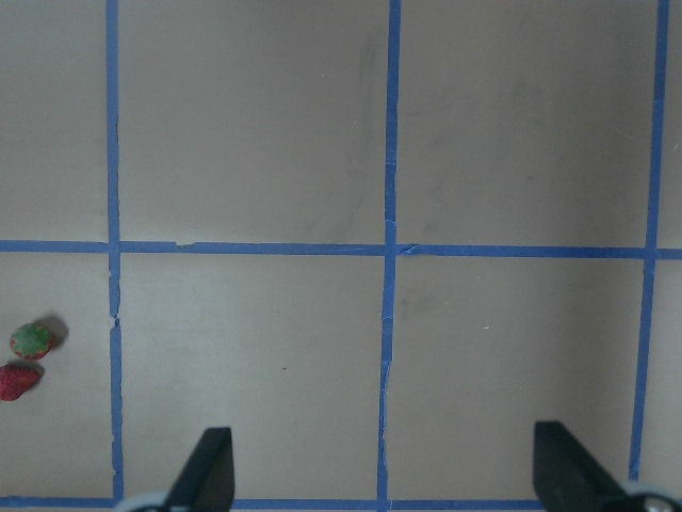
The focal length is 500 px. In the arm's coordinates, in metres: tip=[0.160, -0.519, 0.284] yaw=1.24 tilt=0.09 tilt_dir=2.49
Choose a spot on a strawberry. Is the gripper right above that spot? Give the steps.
Strawberry: at (17, 379)
Going straight down, the gripper lands at: (350, 316)
Error right in the image ≈ -0.288 m
Error up in the image ≈ -0.045 m
Image right, in the arm's axes = (cos(yaw), sin(yaw)) = (cos(1.24), sin(1.24)) = (0.325, 0.946)
Image up, in the arm's axes = (-sin(yaw), cos(yaw)) = (-0.946, 0.325)
Move = error right * image right + error up * image up = -0.288 * (0.325, 0.946) + (-0.045) * (-0.946, 0.325) = (-0.051, -0.287) m
Target = tip + move = (0.160, -0.519) + (-0.051, -0.287) = (0.109, -0.806) m
Distance to move = sqrt((-0.051)^2 + (-0.287)^2) = 0.291 m
Lined up (within 0.02 m)? 0.291 >= 0.02, so no
